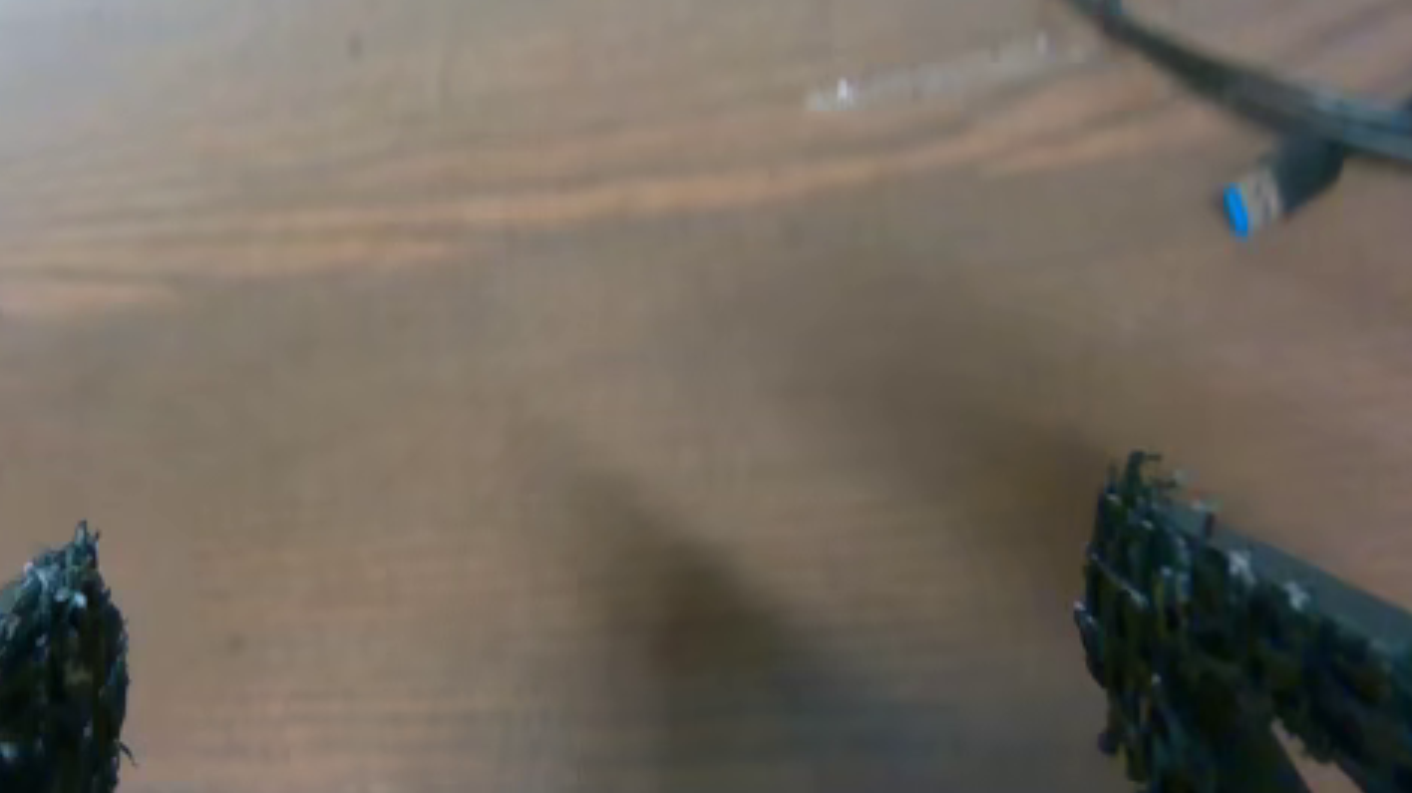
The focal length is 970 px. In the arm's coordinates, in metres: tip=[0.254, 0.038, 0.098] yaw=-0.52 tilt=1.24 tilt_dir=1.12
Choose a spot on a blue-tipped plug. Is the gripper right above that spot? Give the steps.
Blue-tipped plug: at (1299, 172)
Where the gripper would land: below the picture
Gap right in the picture ≈ 0.163 m
Gap up in the picture ≈ 0.144 m
Picture right, in the arm's axes = (cos(yaw), sin(yaw)) = (cos(-0.52), sin(-0.52)) = (0.868, -0.497)
Picture up, in the arm's axes = (-sin(yaw), cos(yaw)) = (0.497, 0.868)
Move = gap right · picture right + gap up · picture up = 0.163 · (0.868, -0.497) + 0.144 · (0.497, 0.868) = (0.213, 0.044) m
Goal = tip + move = (0.254, 0.038) + (0.213, 0.044) = (0.467, 0.082) m
Length of the move = √(0.213² + 0.044²) = 0.217 m
Lined up (within 0.02 m)? 0.217 ≥ 0.02, so no
